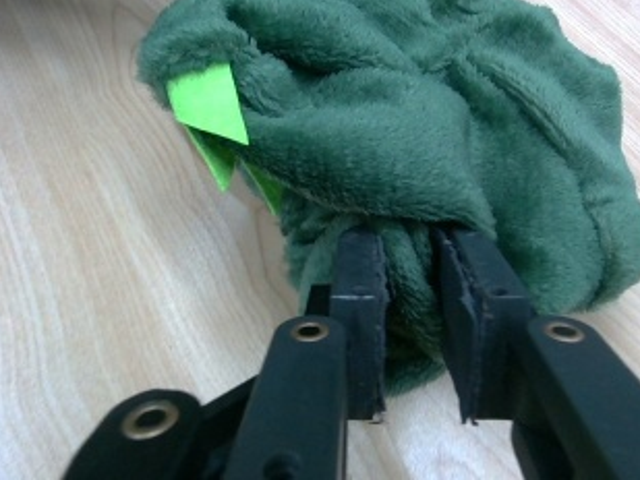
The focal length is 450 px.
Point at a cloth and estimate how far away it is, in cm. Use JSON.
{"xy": [433, 112], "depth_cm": 9.6}
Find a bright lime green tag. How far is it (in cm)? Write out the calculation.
Position in the image: (204, 102)
Edge pixels: (176, 117), (236, 103)
Size in pixels = √((236 - 176)² + (117 - 103)²) = 62 px
Physical size ≈ 1.2 cm
Distance from the camera = focal length × physical size / size in pixels = 450 × 1.2 / 62 = 8.7 cm
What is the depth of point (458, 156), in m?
0.096
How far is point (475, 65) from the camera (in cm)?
11.0
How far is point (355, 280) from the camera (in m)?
0.079
